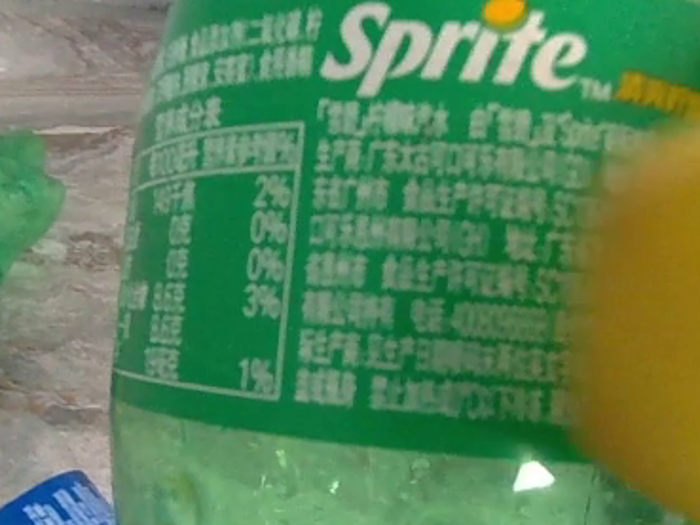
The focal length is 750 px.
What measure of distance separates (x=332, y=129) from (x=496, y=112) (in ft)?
0.03

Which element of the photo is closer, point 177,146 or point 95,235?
point 177,146

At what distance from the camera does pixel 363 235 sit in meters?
0.05

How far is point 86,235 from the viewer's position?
15.59 inches

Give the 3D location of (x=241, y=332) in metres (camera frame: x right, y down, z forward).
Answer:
(-0.007, 0.005, 0.051)

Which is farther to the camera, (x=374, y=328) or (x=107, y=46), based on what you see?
(x=107, y=46)

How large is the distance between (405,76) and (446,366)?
0.02m

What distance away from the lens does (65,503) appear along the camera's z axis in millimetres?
245

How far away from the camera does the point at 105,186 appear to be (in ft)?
1.39

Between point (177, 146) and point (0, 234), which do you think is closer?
point (177, 146)

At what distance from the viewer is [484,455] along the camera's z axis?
48 millimetres

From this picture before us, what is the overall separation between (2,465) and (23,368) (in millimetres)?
80

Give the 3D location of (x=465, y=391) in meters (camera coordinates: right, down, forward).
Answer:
(0.007, 0.008, 0.047)

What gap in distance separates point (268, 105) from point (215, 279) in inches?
0.50

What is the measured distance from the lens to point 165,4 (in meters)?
0.60

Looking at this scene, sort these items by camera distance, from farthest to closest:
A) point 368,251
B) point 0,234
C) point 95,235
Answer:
1. point 95,235
2. point 0,234
3. point 368,251

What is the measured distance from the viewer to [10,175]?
323 mm

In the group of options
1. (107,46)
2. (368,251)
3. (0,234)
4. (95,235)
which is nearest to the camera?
(368,251)

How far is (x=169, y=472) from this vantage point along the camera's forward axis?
0.06 meters

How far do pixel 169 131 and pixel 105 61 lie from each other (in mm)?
479

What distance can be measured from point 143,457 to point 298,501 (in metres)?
0.01

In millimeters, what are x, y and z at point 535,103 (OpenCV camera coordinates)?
(12, -10, 47)

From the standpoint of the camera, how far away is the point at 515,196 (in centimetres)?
4.7
